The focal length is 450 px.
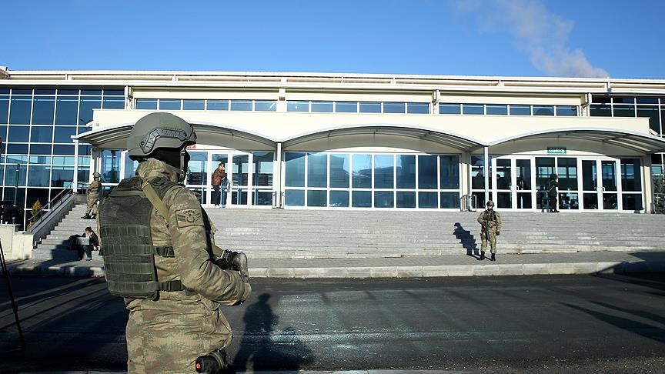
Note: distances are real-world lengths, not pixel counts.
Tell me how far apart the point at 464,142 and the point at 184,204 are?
18.7 meters

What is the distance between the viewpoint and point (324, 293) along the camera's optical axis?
29.6ft

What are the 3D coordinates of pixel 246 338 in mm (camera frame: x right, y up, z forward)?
(-1089, -1918, 5684)

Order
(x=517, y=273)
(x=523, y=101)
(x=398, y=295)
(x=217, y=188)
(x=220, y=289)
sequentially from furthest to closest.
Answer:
(x=523, y=101) → (x=217, y=188) → (x=517, y=273) → (x=398, y=295) → (x=220, y=289)

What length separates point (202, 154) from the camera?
20.7m

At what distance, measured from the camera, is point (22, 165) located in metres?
24.6

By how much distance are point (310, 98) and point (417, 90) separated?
19.5ft

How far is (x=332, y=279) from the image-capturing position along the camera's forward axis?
36.6 ft

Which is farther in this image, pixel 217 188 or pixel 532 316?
pixel 217 188

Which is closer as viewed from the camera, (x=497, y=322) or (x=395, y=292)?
(x=497, y=322)

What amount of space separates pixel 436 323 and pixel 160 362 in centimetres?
494

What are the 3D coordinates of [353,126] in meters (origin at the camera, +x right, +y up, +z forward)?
(0.90, 2.56, 18.98)

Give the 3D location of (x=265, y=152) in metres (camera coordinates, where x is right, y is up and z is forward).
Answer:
(-3.09, 1.59, 20.81)

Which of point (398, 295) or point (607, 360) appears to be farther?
point (398, 295)

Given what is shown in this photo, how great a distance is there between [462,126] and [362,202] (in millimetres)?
5994

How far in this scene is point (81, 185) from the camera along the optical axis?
75.9ft

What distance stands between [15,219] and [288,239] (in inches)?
533

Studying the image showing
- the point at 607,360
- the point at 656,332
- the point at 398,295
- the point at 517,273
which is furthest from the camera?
the point at 517,273

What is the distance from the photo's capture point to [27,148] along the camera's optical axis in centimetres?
2511

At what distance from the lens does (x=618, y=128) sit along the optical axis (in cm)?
2161

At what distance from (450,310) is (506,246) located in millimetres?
8649

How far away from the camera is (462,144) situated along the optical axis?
20.0 m

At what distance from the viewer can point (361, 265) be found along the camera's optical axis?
40.9 ft
